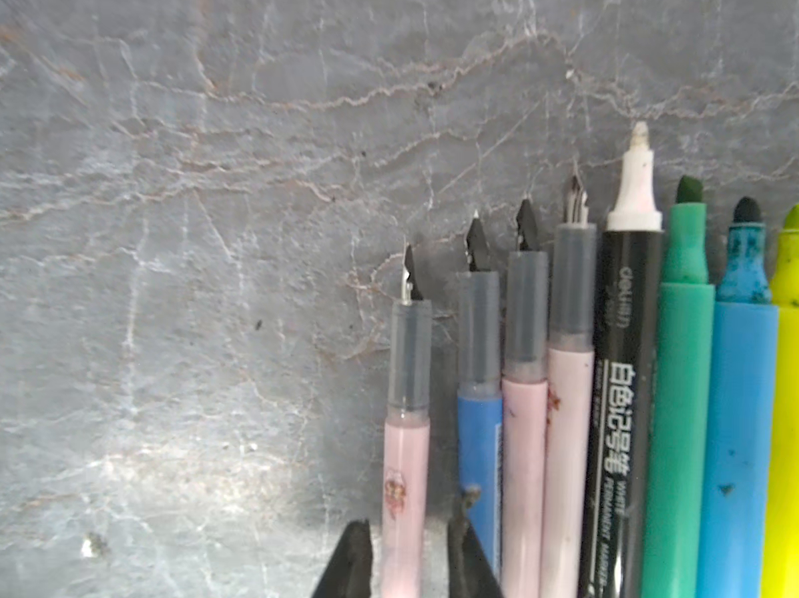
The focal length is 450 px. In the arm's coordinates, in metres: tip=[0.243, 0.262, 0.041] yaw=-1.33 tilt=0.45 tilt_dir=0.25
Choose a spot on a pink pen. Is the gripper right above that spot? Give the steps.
Pink pen: pixel (404, 461)
Spot straight below the gripper: (401, 499)
Offset right in the picture ≈ 0.001 m
Offset up in the picture ≈ 0.009 m
Picture right, in the arm's axes = (cos(yaw), sin(yaw)) = (cos(-1.33), sin(-1.33)) = (0.238, -0.971)
Picture up, in the arm's axes = (-sin(yaw), cos(yaw)) = (0.971, 0.238)
Move = offset right · picture right + offset up · picture up = 0.001 · (0.238, -0.971) + 0.009 · (0.971, 0.238) = (0.009, 0.001) m
New position = tip + move = (0.243, 0.262) + (0.009, 0.001) = (0.252, 0.263) m
Distance to move = √(0.009² + 0.001²) = 0.009 m
Lined up (within 0.02 m)? 0.009 < 0.02, so yes
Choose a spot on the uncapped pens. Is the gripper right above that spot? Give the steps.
Uncapped pens: pixel (678, 424)
Spot straight below the gripper: (401, 499)
Offset right in the picture ≈ 0.070 m
Offset up in the picture ≈ 0.018 m
Picture right, in the arm's axes = (cos(yaw), sin(yaw)) = (cos(-1.33), sin(-1.33)) = (0.238, -0.971)
Picture up, in the arm's axes = (-sin(yaw), cos(yaw)) = (0.971, 0.238)
Move = offset right · picture right + offset up · picture up = 0.070 · (0.238, -0.971) + 0.018 · (0.971, 0.238) = (0.034, -0.064) m
New position = tip + move = (0.243, 0.262) + (0.034, -0.064) = (0.277, 0.198) m
Distance to move = √(0.034² + (-0.064)²) = 0.072 m
Lined up (within 0.02 m)? 0.072 ≥ 0.02, so no
